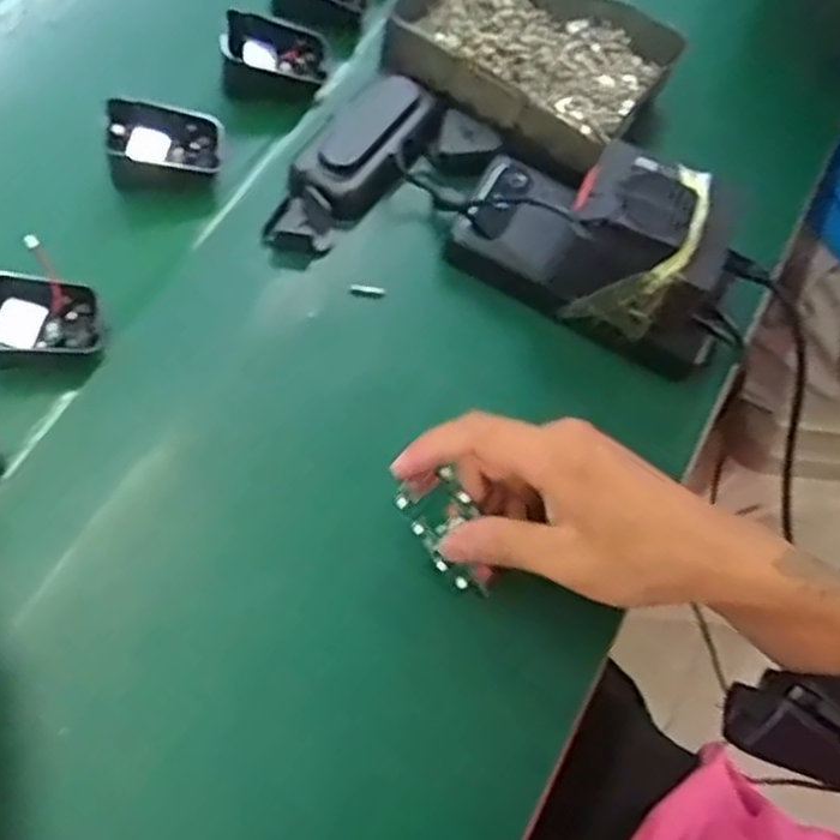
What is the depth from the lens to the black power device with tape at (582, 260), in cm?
47.1
